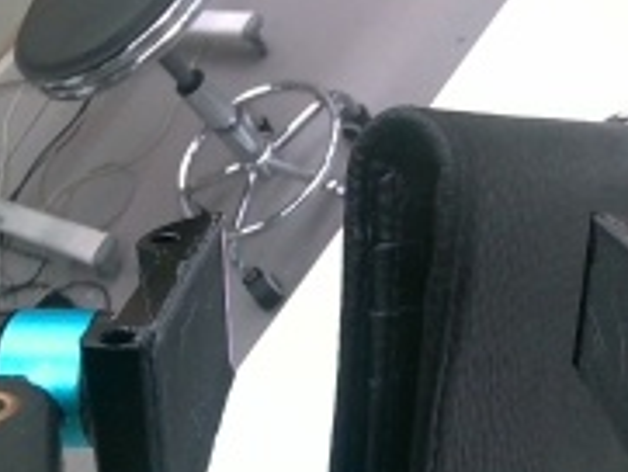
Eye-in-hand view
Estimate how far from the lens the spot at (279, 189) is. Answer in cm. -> 138.0 centimeters.
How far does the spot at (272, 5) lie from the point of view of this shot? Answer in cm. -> 175.8 centimeters.
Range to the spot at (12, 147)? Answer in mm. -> 2037 millimeters.
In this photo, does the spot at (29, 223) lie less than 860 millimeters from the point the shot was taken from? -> No.
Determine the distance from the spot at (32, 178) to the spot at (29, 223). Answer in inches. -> 11.3 inches.
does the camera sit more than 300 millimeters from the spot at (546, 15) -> Yes.
